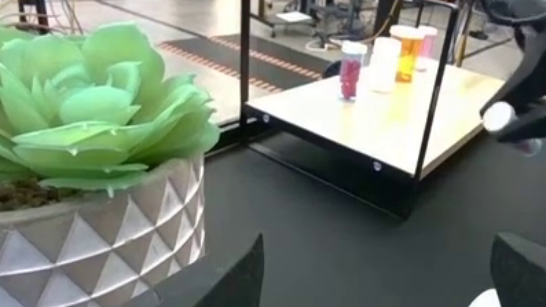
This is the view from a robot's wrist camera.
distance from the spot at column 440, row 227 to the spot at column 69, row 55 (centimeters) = 26
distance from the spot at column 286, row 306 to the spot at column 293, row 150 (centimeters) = 18
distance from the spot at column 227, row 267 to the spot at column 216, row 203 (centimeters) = 26
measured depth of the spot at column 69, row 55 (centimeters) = 16
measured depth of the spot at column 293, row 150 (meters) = 0.41
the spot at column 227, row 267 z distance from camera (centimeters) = 8
